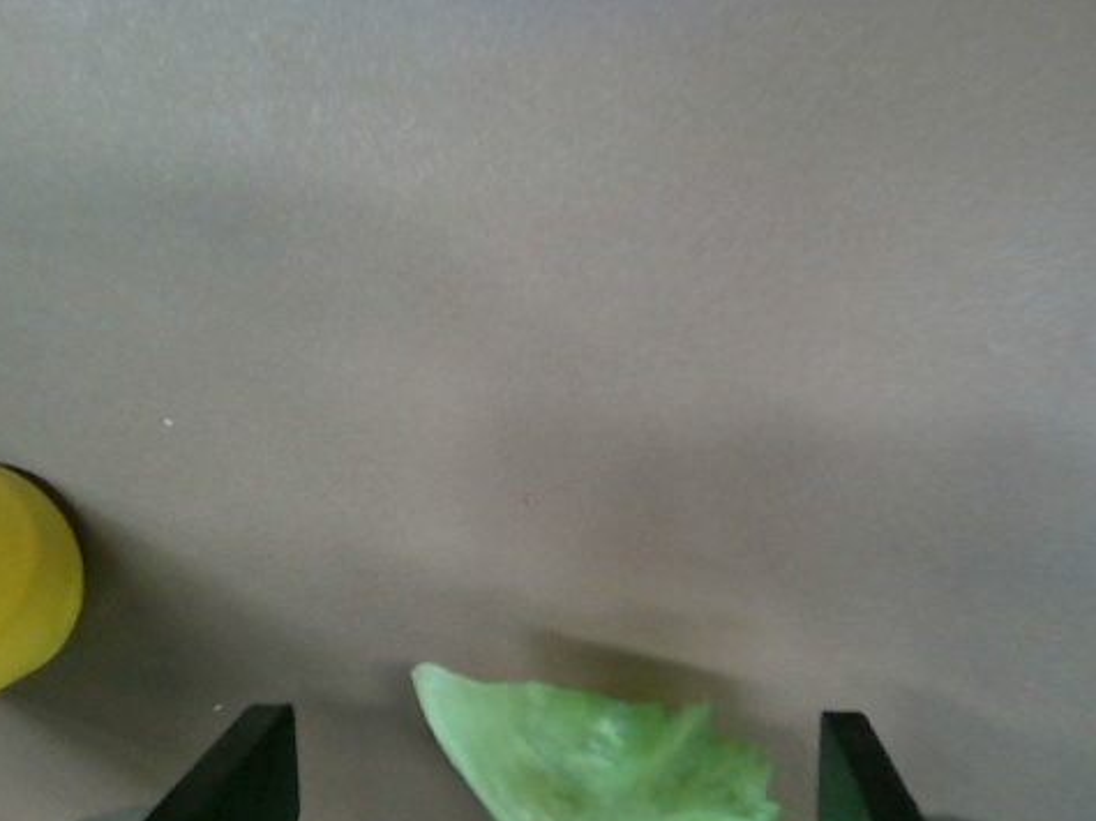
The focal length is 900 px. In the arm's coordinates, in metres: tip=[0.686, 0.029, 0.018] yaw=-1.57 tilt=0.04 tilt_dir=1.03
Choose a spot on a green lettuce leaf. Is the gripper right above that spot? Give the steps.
Green lettuce leaf: pixel (642, 812)
Where the gripper would land: (565, 732)
Offset right in the picture: about 0.015 m
Offset up in the picture: about -0.010 m
Picture right, in the arm's axes = (cos(yaw), sin(yaw)) = (cos(-1.57), sin(-1.57)) = (0.001, -1.000)
Picture up, in the arm's axes = (-sin(yaw), cos(yaw)) = (1.000, 0.001)
Move = offset right * picture right + offset up * picture up = 0.015 * (0.001, -1.000) + (-0.010) * (1.000, 0.001) = (-0.010, -0.015) m
Target = tip + move = (0.686, 0.029) + (-0.010, -0.015) = (0.676, 0.014) m
Length of the move = sqrt((-0.010)^2 + (-0.015)^2) = 0.018 m
Lined up (within 0.02 m)? 0.018 < 0.02, so yes
